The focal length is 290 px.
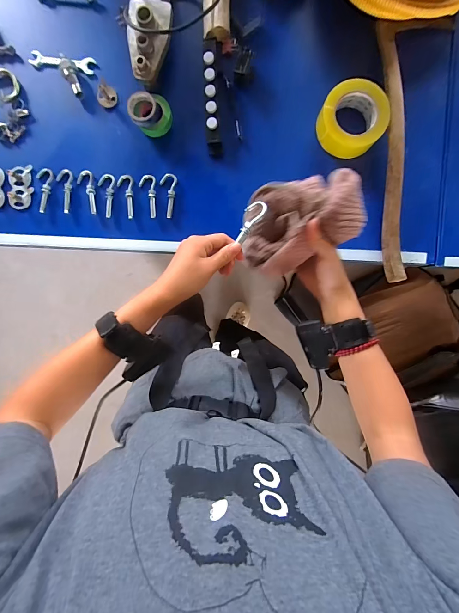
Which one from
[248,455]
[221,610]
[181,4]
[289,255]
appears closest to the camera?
[221,610]

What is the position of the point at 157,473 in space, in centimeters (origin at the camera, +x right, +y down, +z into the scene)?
(-5.1, 11.9, 20.9)

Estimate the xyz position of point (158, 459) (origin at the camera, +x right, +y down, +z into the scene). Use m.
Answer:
(-0.054, 0.116, 0.222)

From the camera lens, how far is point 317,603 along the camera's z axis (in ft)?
0.509

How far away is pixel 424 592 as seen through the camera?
177 mm

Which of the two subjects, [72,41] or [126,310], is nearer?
[126,310]

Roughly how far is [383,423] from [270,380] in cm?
15.6

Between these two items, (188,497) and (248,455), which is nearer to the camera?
(188,497)

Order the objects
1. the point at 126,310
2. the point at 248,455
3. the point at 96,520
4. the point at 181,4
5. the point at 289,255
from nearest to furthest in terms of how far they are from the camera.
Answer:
the point at 96,520 < the point at 248,455 < the point at 126,310 < the point at 289,255 < the point at 181,4

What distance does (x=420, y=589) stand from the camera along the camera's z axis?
17.8 centimetres

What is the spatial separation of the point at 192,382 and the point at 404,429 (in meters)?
0.275

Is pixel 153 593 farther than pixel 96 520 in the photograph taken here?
No

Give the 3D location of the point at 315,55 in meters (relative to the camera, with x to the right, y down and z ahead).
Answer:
(0.179, -0.522, 0.611)

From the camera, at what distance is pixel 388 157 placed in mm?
545

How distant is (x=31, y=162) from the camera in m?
0.585

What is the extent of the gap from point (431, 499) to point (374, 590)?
113mm

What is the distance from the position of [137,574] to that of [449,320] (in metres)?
1.616

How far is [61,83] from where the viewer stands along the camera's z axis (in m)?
0.572

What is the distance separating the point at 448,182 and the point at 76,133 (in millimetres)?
744

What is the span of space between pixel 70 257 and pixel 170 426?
4.583ft

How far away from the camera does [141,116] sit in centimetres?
54.9

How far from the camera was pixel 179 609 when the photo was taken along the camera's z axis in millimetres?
138

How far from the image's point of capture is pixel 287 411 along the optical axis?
42.5cm
